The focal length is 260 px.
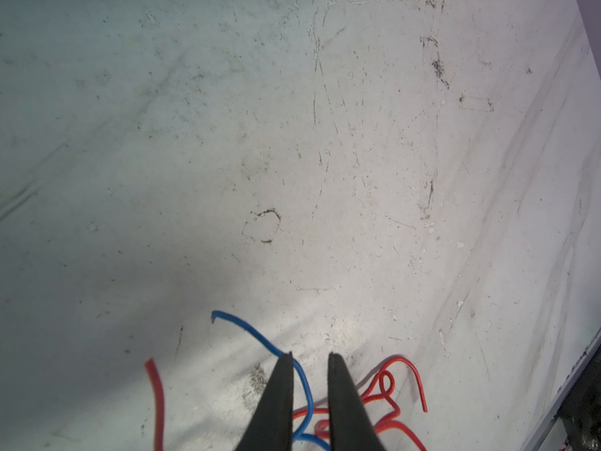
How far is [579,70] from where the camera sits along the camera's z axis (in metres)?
0.34

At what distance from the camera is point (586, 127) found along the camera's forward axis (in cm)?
33.0

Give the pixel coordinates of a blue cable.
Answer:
(255, 334)

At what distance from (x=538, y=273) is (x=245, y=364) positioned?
0.30 m

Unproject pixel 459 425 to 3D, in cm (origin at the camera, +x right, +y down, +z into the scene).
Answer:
(12.8, 14.9, 20.1)

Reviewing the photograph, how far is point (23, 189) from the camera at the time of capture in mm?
123

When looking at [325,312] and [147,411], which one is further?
[325,312]

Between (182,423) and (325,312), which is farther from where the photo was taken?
(325,312)

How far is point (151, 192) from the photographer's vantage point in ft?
0.46

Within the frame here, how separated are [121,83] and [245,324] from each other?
0.455 ft

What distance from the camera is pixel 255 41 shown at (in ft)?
0.56

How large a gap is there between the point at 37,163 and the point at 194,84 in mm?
83

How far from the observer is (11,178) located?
122mm

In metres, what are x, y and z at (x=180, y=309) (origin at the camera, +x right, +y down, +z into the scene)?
(-0.063, 0.042, 0.140)

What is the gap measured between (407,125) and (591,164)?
323mm

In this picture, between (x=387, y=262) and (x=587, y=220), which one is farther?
(x=587, y=220)

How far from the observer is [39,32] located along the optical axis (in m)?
0.13

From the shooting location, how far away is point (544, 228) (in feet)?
0.89
